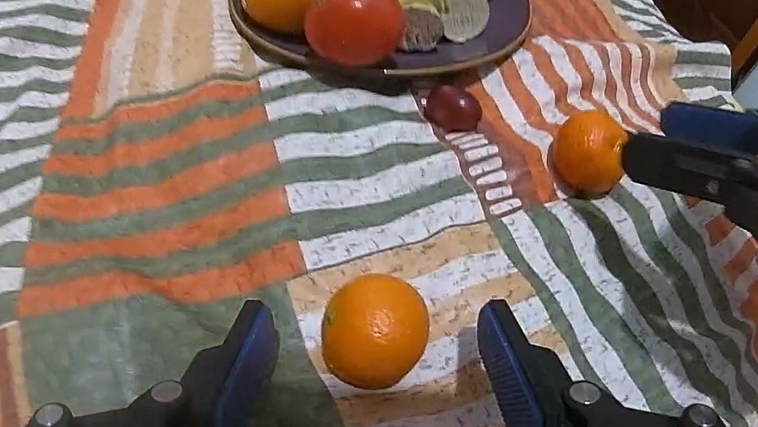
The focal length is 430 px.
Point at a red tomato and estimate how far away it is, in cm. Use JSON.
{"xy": [355, 23], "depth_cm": 17.1}
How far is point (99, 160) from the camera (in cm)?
16.7
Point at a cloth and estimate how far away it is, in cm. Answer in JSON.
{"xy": [70, 176], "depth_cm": 15.9}
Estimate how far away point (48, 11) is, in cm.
20.6
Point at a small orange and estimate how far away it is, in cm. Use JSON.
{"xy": [374, 321], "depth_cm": 11.5}
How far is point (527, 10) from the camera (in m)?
0.238
